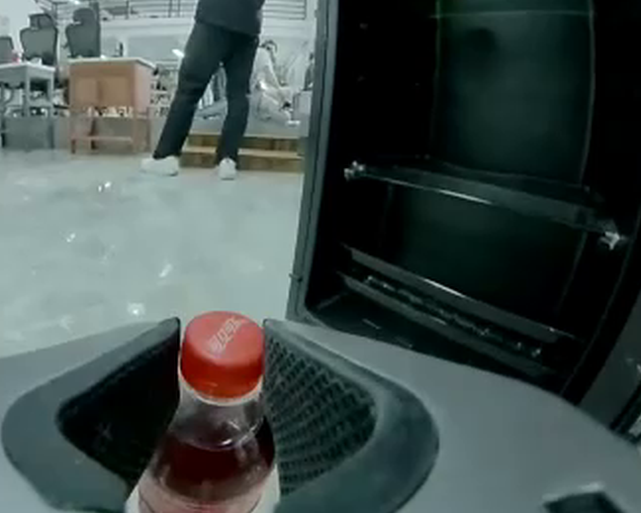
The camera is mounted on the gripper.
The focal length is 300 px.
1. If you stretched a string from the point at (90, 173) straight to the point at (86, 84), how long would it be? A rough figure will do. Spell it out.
One hundred centimetres
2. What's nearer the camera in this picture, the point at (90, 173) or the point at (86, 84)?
The point at (90, 173)
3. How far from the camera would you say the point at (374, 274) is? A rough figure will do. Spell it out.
Forty-four centimetres
